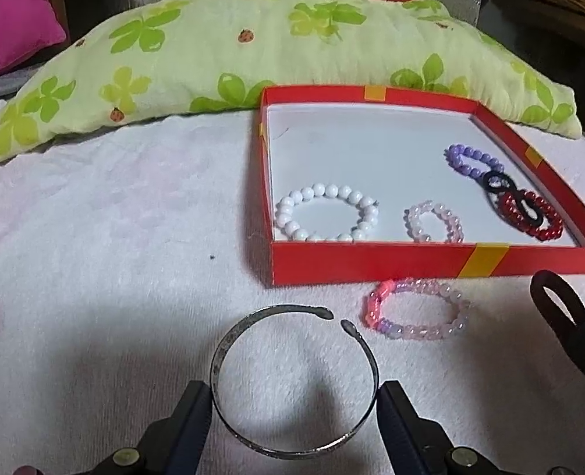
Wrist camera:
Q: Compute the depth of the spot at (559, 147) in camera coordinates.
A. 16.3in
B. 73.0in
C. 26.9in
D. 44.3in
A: A.
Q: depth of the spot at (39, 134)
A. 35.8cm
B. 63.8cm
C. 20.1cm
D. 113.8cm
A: A.
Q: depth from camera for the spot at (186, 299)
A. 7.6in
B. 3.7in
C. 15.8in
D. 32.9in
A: A.
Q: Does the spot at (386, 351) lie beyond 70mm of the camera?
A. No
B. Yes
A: B.
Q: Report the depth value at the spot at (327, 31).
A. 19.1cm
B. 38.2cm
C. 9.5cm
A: B.
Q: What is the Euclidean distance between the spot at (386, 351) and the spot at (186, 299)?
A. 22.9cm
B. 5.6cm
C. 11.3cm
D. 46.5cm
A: C.
